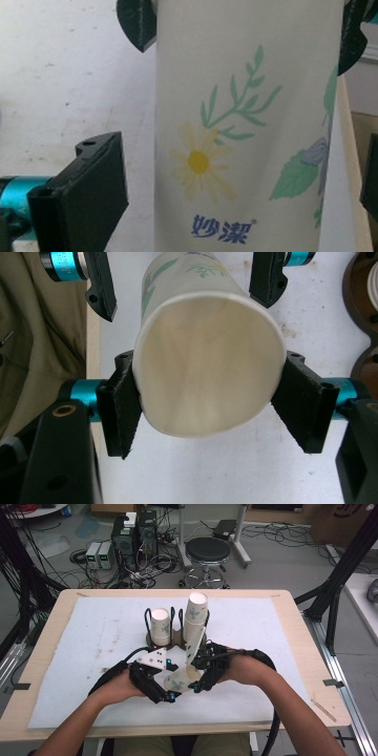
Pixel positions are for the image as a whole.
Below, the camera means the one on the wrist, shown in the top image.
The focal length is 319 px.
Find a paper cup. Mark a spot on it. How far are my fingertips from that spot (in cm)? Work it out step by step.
Where the fingertips would meet: pixel (244, 165), depth ≈ 11.2 cm
Paper cup: pixel (245, 129), depth ≈ 7.4 cm
Forward = object depth − fingertip depth = 7.4 − 11.2 = -3.8 cm
Right of the fingertips ≈ -0.3 cm
Down from the fingertips ≈ -1.1 cm
Distance = √(forward² + right² + down²) = √((-3.8)² + (-0.3)² + (-1.1)²) = 4.0 cm
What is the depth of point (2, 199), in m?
0.072
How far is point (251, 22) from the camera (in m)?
0.070
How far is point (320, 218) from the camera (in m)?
0.090
